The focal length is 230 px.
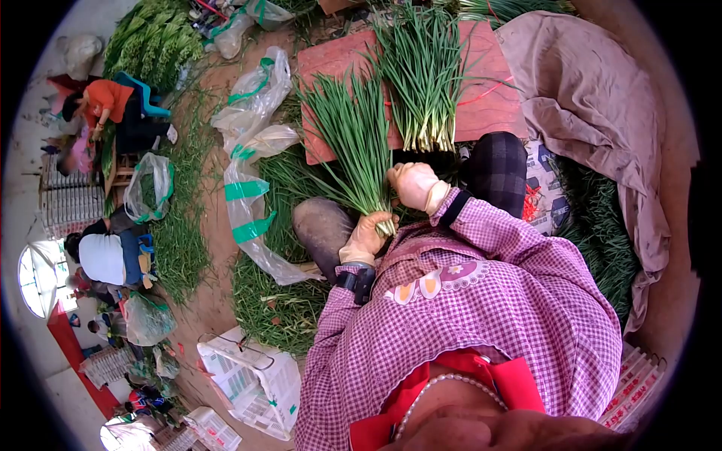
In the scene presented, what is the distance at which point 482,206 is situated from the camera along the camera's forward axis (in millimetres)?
363

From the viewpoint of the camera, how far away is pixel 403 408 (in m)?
0.15

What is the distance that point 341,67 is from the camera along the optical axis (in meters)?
0.54

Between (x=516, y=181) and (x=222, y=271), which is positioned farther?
(x=222, y=271)

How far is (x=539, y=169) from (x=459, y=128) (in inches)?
21.50

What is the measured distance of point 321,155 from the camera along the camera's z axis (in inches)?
22.62

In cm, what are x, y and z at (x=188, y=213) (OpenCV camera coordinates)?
(-111.0, -4.5, 127.1)

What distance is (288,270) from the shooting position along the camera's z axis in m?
0.71

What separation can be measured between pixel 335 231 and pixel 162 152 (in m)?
1.70

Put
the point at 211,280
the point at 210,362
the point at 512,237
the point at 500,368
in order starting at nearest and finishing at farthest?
the point at 500,368 → the point at 512,237 → the point at 210,362 → the point at 211,280

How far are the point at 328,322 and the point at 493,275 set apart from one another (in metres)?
0.31

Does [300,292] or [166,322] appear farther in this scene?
[166,322]

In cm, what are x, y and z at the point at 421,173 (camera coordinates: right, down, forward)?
(12.6, -8.7, 41.3)

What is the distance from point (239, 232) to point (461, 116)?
2.359ft

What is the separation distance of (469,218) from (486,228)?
0.119ft

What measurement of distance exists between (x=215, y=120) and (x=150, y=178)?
0.92m

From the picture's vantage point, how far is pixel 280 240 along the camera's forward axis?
2.887 feet

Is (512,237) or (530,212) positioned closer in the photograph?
(512,237)

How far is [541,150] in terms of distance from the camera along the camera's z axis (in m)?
0.69

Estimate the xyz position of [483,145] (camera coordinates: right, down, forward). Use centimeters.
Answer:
(25.4, -14.7, 38.5)

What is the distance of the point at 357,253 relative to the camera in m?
0.48

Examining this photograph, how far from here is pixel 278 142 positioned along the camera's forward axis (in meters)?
0.71

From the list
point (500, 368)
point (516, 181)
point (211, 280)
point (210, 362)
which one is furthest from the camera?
point (211, 280)
